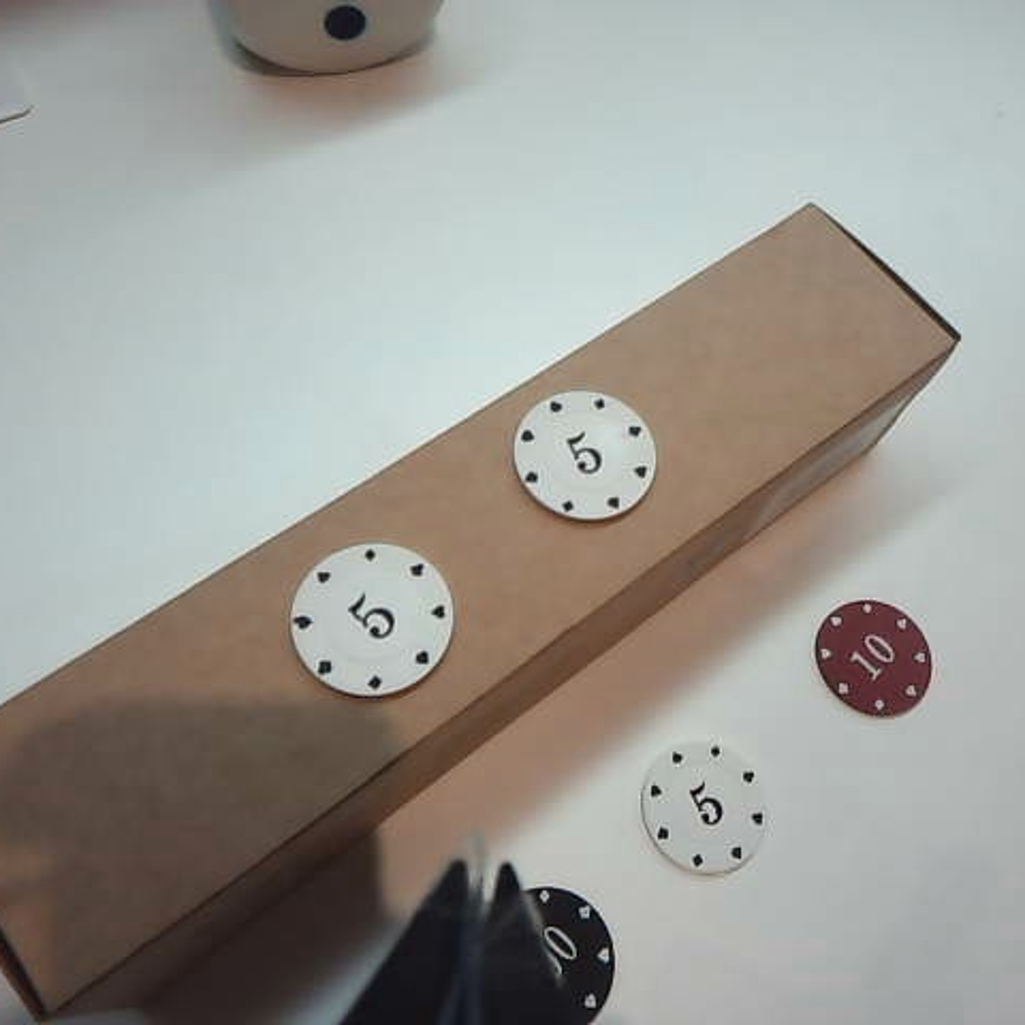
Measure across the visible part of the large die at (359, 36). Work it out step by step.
Real span ~ 7.2 cm
Endpoints: (238, 36), (426, 36)
Apparent span = 426 - 238 = 188 px
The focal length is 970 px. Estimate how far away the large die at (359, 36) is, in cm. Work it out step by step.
Distance = focal length * real span / apparent span = 970 * 7.2 / 188 = 37.1 cm
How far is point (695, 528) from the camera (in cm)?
25.8
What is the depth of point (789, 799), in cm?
30.0
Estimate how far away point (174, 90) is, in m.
0.376
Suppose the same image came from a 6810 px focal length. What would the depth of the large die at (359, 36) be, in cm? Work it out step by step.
Distance = focal length * real span / apparent span = 6810 * 7.2 / 188 = 260.8 cm
